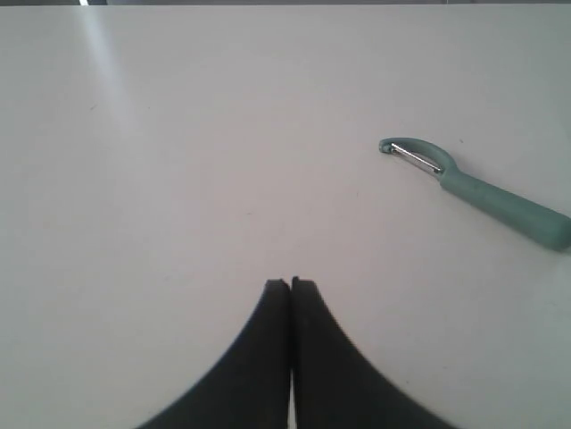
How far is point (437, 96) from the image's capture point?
459 millimetres

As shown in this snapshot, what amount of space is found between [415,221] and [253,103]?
0.22 meters

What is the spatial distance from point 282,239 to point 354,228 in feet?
0.17

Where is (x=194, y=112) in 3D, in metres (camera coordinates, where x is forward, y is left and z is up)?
(0.453, 0.092, 0.085)

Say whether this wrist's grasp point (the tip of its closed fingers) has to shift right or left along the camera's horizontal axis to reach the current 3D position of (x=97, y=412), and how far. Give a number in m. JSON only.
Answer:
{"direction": "left", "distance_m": 0.095}

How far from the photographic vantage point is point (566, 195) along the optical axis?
33.8 centimetres

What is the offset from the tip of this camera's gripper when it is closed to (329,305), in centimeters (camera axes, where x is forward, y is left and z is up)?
(14.8, -2.6, -3.5)

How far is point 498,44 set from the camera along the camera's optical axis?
550mm

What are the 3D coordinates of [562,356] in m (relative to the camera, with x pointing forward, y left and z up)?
(0.240, -0.151, -0.087)

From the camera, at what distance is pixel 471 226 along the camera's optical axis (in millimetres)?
316

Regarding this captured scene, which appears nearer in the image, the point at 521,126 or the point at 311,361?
the point at 311,361

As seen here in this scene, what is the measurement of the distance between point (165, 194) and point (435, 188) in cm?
21.6

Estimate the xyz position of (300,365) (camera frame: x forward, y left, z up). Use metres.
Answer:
(0.080, -0.003, -0.031)

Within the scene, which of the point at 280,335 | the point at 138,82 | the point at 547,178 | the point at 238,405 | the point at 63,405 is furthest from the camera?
the point at 138,82

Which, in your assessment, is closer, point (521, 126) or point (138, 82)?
point (521, 126)

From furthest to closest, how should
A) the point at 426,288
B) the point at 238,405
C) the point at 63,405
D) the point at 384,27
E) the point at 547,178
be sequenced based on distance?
the point at 384,27 > the point at 547,178 > the point at 426,288 > the point at 63,405 > the point at 238,405

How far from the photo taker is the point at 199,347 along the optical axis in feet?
0.82

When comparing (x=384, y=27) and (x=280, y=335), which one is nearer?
(x=280, y=335)

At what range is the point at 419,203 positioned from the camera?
0.34 metres

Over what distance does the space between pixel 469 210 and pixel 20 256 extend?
32.2 cm

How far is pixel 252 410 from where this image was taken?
0.206ft

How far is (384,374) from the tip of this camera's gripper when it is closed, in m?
0.14

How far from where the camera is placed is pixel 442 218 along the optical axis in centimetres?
32.3

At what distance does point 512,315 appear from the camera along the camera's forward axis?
0.853 feet

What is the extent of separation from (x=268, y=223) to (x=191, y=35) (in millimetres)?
403

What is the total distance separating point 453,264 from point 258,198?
0.15 meters

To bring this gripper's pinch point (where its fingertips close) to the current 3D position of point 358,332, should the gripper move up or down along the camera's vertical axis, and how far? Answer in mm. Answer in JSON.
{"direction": "down", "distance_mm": 47}
